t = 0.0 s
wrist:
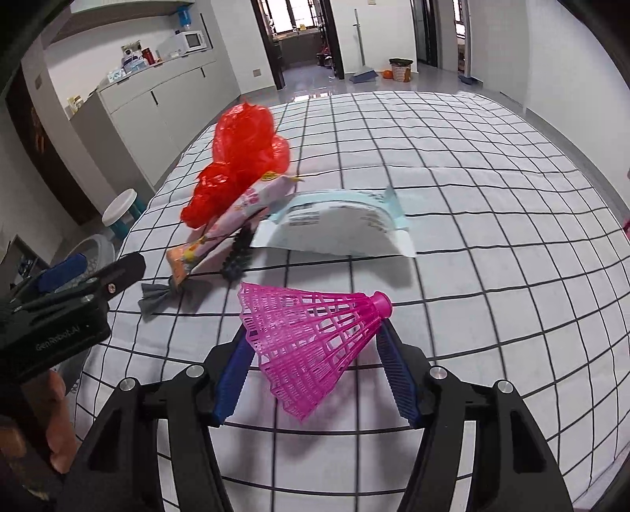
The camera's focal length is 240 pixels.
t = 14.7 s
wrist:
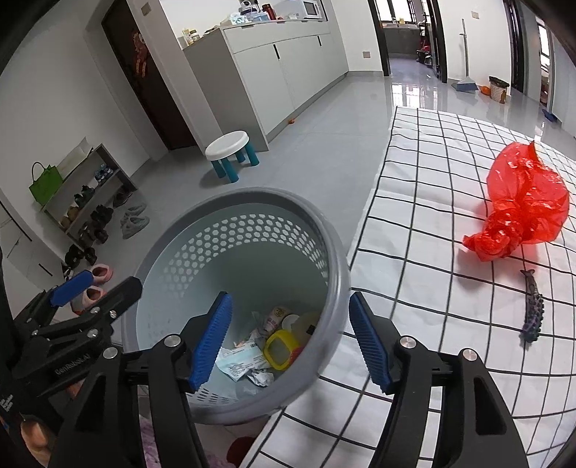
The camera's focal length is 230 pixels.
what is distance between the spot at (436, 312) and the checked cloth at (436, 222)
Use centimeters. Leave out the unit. 9.8
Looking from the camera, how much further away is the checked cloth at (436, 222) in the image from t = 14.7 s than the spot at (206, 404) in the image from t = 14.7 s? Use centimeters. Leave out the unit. 6.1
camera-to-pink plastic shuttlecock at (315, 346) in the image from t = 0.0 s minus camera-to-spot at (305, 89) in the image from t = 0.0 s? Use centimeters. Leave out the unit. -199.6
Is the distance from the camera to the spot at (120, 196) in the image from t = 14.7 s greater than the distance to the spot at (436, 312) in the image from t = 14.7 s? Yes
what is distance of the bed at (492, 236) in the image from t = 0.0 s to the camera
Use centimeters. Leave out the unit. 16.3
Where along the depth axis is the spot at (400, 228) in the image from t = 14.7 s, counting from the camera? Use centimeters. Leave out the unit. 20.4
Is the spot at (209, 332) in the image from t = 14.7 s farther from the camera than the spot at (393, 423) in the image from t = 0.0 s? No
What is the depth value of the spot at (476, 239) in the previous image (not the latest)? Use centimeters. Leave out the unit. 16.5
